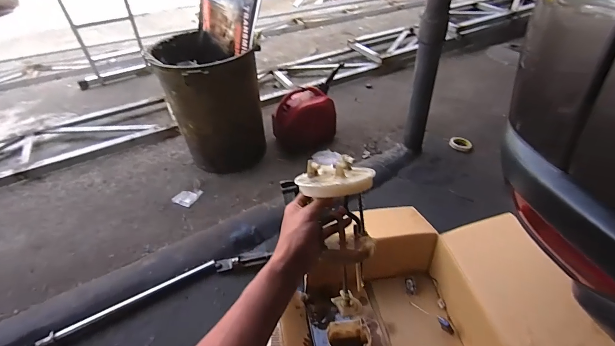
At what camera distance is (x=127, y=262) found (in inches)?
46.65

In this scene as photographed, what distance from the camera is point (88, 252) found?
1.232m

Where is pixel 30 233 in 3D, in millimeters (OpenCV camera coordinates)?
(-1125, 245, 1305)

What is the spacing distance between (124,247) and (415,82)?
1339mm

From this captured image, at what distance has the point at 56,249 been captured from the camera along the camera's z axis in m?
1.244

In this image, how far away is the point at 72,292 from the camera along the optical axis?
1108 millimetres

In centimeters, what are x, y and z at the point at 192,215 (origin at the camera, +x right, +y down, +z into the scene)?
(-48.5, 18.0, 134.8)

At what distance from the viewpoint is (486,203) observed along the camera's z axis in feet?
4.129

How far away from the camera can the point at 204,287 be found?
3.590 ft

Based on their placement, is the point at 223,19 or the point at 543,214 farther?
the point at 223,19

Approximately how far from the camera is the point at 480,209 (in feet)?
4.215

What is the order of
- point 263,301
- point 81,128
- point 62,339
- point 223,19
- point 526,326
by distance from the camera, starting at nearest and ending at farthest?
point 263,301
point 526,326
point 62,339
point 223,19
point 81,128

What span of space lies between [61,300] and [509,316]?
1380 mm

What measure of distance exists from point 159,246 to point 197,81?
25.60 inches

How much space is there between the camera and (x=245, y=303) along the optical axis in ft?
1.345

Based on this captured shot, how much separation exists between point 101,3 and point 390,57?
1.998 m

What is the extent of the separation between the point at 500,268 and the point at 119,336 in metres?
1.119

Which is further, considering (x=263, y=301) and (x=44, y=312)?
(x=44, y=312)

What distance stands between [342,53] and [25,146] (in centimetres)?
208.9

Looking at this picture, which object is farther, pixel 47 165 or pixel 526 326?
pixel 47 165

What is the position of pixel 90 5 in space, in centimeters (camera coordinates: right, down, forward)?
(-143.7, -110.9, 212.2)

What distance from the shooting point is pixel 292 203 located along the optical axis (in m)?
0.515

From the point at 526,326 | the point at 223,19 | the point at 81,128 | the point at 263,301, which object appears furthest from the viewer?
the point at 81,128
